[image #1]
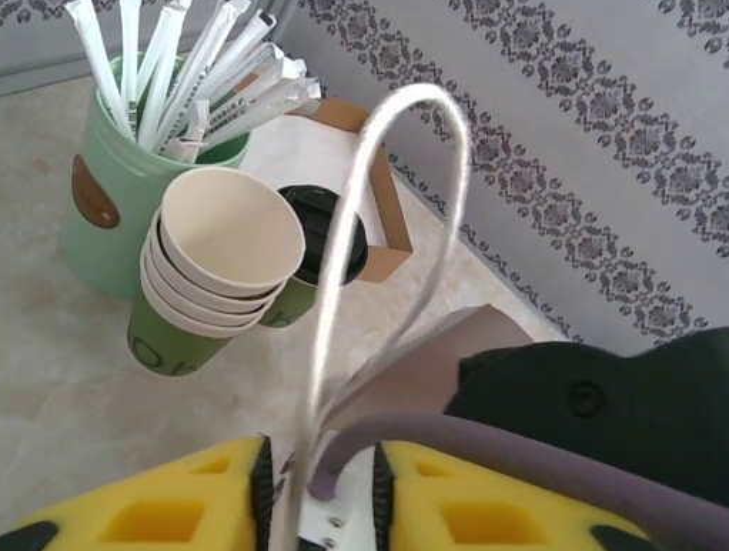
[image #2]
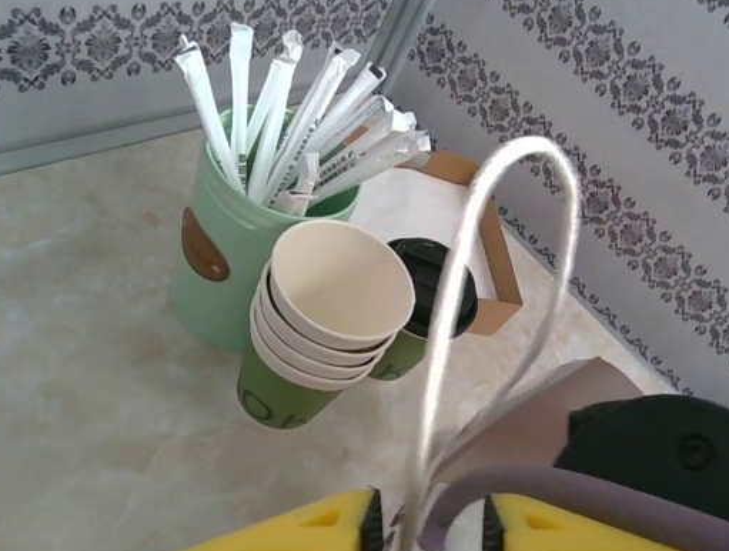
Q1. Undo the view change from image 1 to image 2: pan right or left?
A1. Right.

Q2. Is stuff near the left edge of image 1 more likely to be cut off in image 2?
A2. No.

